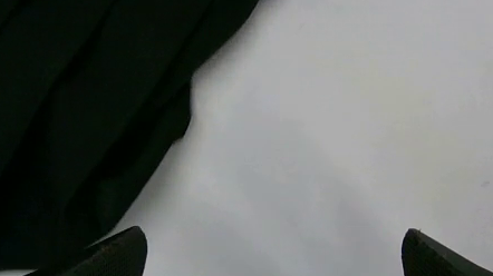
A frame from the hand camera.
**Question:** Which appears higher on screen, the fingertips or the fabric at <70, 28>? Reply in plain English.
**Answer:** In the photo, the fabric at <70, 28> appears higher than the fingertips.

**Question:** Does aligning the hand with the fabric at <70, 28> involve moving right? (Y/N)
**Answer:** N

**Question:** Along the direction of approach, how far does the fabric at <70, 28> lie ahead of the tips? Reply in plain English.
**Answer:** Along the gripper's pointing direction, the fabric at <70, 28> lies ahead of the fingertips by 14.7 centimetres.

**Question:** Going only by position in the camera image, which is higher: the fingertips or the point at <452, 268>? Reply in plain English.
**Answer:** In the camera image, the fingertips appear higher than the point at <452, 268>.

